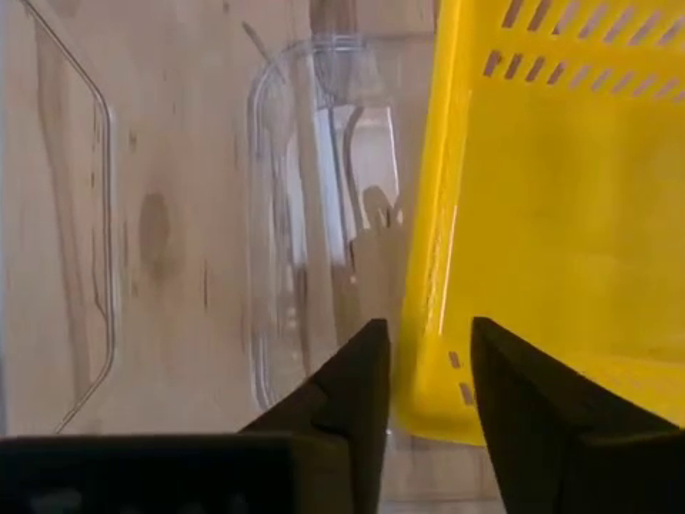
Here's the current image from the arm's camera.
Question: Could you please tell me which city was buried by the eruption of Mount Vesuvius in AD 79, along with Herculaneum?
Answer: The Roman city of Pompeii was buried by that eruption.

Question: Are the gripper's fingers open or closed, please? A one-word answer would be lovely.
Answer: Open

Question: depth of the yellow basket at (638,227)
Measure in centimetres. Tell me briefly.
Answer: That's 14 centimeters.

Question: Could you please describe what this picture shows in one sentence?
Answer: A dark two-fingered gripper reaches over a wooden surface holding a yellow plastic basket with slots and some clear plastic containers.

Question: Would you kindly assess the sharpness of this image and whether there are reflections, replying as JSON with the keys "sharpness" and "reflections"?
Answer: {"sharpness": "slightly blurry", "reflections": true}

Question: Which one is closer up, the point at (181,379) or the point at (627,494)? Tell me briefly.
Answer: The point at (627,494) is nearer.

